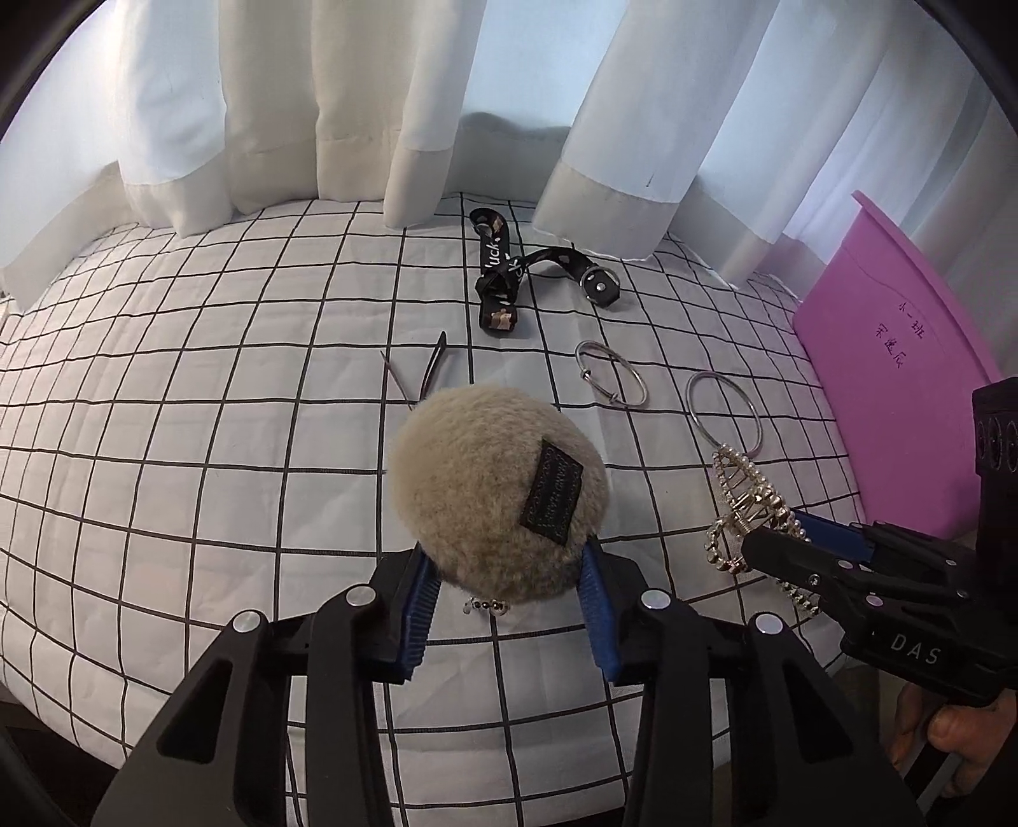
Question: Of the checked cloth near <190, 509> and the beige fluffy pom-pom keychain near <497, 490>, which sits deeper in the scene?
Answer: checked cloth

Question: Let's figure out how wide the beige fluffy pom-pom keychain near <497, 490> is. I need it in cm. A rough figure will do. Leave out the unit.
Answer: 6

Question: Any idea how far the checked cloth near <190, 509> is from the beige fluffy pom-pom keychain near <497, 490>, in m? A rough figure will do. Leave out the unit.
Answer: 0.16

